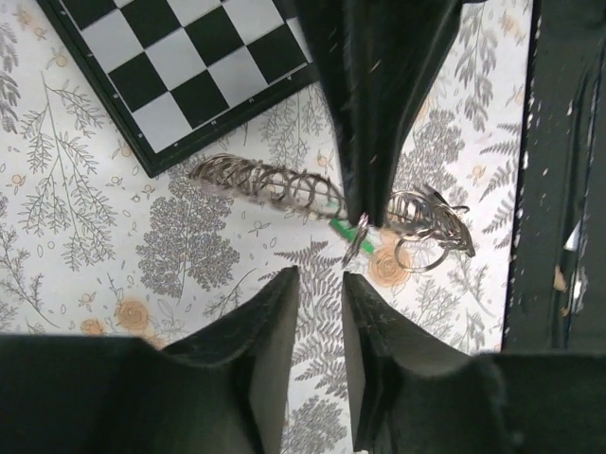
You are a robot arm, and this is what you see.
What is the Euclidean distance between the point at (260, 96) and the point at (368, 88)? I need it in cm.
24.5 cm
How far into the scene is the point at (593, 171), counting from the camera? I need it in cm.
35.8 cm
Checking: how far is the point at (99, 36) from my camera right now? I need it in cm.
32.5 cm
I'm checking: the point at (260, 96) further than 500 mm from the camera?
Nope
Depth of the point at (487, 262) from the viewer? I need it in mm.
371 mm
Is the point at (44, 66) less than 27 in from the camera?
Yep
